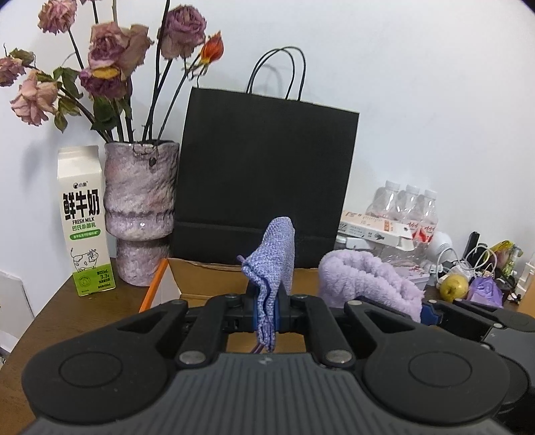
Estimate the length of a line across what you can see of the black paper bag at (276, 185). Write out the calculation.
Actual span ≈ 24.9 cm
Endpoints: (178, 171), (345, 195)
Span in pixels = √((345 - 178)² + (195 - 171)²) = 169 px
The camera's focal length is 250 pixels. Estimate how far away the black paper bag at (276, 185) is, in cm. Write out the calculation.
Distance from the camera = focal length · actual span / span in pixels = 250 · 24.9 / 169 = 36.8 cm
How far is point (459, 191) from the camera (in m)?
0.531
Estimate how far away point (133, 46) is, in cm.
19.8
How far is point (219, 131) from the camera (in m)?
0.329
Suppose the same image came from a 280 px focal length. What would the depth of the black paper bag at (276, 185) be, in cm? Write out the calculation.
Distance from the camera = focal length · actual span / span in pixels = 280 · 24.9 / 169 = 41.3 cm
